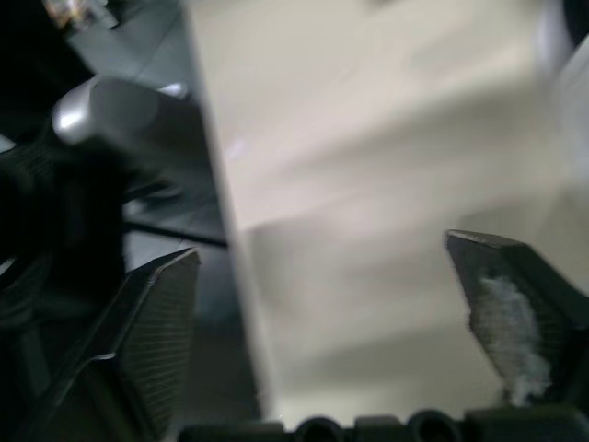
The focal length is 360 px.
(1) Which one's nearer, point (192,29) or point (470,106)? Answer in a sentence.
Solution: The nearer one is point (470,106).
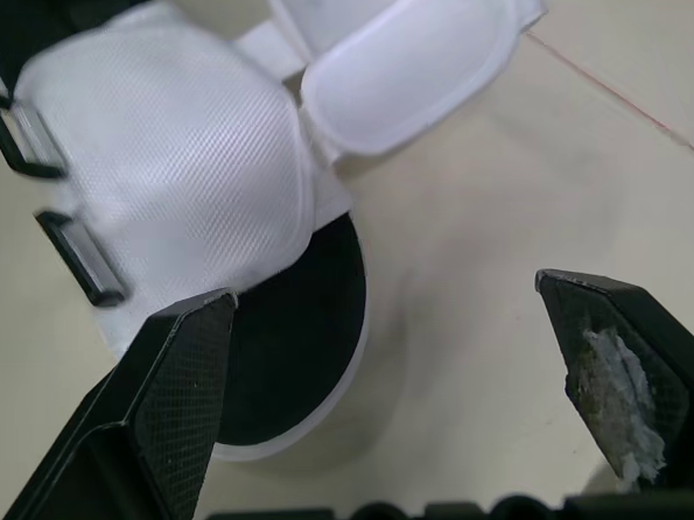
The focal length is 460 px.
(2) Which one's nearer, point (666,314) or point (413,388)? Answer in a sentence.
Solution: The nearer one is point (666,314).
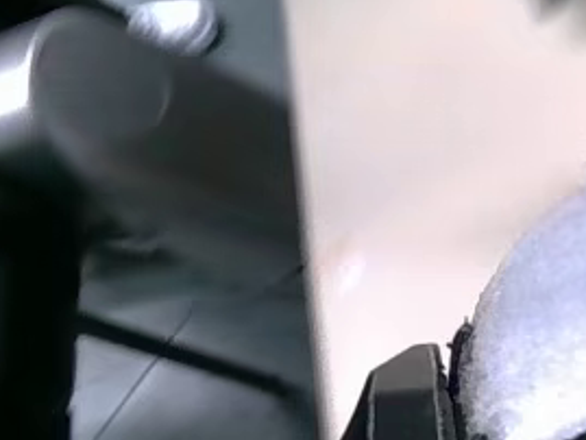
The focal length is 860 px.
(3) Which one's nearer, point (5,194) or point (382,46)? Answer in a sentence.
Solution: The nearer one is point (382,46).
